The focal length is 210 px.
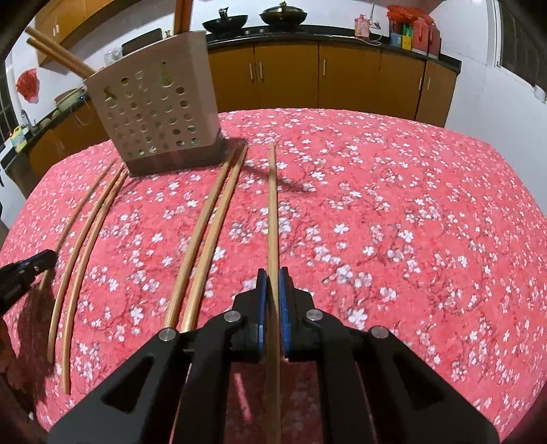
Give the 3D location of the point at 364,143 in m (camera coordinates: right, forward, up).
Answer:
(0.114, 0.233, 0.097)

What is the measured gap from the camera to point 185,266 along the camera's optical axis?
0.14 m

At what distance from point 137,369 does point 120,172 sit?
0.28m

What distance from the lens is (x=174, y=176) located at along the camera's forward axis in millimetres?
210

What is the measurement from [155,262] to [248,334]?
109 mm

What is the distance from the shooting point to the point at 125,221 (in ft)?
0.56

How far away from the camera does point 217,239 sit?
15.2 cm

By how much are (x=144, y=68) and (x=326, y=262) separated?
0.719 ft

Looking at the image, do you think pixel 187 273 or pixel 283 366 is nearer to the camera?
pixel 283 366

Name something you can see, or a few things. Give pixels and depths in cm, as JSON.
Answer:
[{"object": "perforated chopstick holder", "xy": [157, 119], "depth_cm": 16.8}]

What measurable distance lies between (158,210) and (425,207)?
25.1 cm

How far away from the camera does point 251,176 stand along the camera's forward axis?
19.9 cm

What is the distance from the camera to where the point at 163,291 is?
12.6cm

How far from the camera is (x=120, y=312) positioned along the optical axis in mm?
114

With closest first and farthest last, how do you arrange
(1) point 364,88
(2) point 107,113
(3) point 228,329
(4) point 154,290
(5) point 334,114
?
(3) point 228,329
(4) point 154,290
(2) point 107,113
(5) point 334,114
(1) point 364,88

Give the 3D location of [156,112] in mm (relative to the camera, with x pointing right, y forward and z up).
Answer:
(-114, 162, 106)

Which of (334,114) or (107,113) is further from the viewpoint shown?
(334,114)

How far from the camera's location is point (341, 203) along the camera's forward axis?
169 mm
